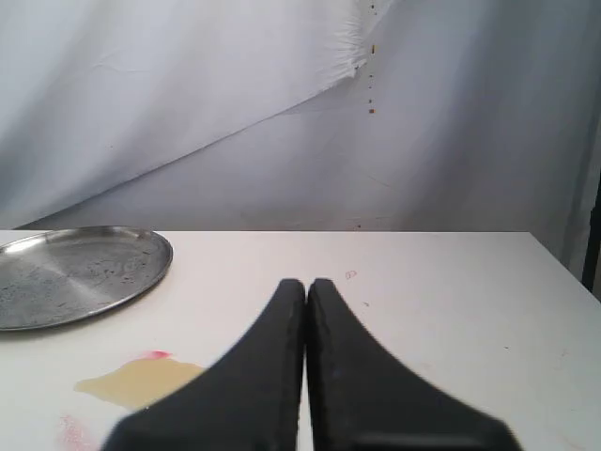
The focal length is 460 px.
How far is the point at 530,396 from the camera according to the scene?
1.321 ft

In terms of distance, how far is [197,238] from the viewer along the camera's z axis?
0.698 meters

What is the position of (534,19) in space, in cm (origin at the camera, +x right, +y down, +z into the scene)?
(40.2, -32.0, 79.9)

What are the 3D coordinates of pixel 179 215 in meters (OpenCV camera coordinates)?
(-0.246, 0.018, 0.954)

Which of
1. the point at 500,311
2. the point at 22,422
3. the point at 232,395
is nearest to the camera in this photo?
the point at 232,395

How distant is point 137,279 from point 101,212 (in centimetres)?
42.3

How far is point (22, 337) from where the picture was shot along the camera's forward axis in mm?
477

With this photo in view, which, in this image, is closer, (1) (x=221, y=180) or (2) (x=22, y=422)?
(2) (x=22, y=422)

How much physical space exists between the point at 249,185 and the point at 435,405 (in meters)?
0.877

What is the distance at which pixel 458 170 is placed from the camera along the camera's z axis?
2.984ft

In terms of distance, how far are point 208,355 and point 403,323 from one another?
20.7cm

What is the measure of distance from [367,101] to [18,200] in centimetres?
70.6

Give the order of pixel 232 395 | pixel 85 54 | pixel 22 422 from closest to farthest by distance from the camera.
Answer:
pixel 232 395 → pixel 22 422 → pixel 85 54

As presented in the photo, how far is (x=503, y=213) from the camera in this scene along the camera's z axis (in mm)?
942

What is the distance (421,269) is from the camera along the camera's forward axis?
61.1cm

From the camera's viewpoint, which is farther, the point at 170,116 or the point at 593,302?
the point at 170,116

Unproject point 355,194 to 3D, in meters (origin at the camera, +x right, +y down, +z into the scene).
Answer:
(0.114, -0.024, 0.936)

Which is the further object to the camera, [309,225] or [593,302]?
[309,225]

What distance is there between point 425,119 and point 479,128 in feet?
0.335

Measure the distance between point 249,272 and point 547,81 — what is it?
644 millimetres

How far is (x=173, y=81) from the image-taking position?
0.842m

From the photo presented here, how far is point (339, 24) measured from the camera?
811mm

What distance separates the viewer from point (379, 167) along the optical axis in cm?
91.3
